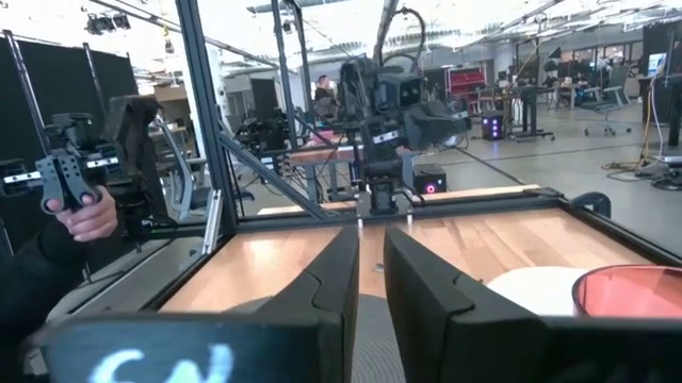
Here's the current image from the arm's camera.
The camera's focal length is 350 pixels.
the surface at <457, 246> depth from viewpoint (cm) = 63.3
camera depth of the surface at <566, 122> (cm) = 453.7
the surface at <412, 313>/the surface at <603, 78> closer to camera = surface at <412, 313>
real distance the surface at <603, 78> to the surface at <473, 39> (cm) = 172.7
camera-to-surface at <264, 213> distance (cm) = 95.8
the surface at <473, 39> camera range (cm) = 441.4
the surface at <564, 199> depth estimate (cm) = 75.9
